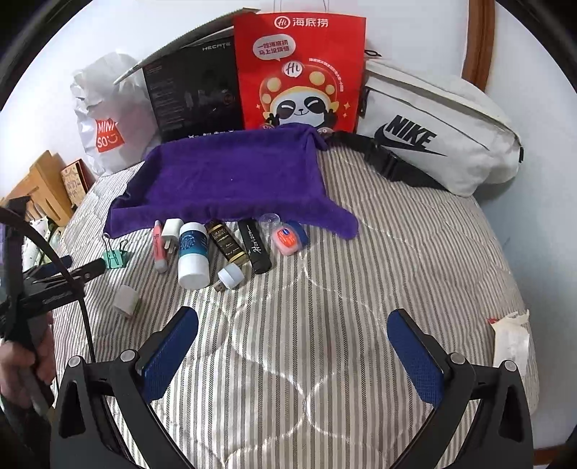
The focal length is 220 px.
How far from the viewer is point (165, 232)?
253mm

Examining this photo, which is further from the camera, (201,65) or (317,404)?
(201,65)

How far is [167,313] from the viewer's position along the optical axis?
21.3 centimetres

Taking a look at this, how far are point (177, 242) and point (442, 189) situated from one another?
44.5 centimetres

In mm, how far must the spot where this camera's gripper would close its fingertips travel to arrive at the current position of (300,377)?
97

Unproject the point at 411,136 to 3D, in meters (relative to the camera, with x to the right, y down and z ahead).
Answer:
(0.209, -0.191, 0.318)

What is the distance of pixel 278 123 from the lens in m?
0.389

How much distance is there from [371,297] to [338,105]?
35.4 centimetres

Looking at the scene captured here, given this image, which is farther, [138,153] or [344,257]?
[138,153]

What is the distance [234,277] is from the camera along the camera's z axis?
0.735ft

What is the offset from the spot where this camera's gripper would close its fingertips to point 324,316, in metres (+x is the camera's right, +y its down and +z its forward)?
(0.030, 0.035, 0.085)

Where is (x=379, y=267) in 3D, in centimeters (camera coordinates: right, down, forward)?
(10.1, 2.7, 24.6)

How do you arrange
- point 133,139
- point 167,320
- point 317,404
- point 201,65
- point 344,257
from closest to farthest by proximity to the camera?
point 317,404, point 167,320, point 344,257, point 201,65, point 133,139

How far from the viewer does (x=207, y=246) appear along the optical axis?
0.247 m

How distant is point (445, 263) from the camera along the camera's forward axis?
245 millimetres

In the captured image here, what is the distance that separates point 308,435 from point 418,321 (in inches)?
6.34

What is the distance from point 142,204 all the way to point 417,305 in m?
0.439

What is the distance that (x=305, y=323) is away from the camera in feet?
0.688

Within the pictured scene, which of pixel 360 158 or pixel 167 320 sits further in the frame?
pixel 360 158

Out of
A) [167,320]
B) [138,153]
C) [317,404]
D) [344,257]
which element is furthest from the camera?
[138,153]

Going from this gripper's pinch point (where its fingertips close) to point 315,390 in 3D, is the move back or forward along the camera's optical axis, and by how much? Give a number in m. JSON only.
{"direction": "forward", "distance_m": 0.040}

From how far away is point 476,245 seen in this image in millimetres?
262

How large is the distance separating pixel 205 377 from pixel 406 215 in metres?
0.328

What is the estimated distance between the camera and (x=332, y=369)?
18.1cm

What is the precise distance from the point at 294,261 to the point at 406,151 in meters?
0.292

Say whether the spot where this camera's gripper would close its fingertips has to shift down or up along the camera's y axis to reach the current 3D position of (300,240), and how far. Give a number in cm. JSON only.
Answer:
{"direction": "up", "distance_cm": 4.1}

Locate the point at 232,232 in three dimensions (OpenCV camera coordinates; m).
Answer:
(-0.078, -0.016, 0.280)
